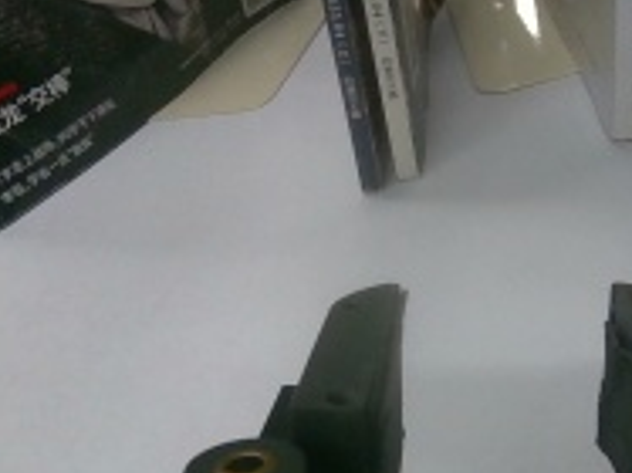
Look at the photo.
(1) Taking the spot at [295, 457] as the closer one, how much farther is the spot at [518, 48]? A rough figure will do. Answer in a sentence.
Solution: It's 21 centimeters farther away.
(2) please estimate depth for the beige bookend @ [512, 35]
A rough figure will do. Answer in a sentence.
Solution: The depth is 29 centimeters.
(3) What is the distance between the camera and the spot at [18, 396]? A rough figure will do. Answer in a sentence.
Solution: The spot at [18, 396] sits about 22 centimeters away.
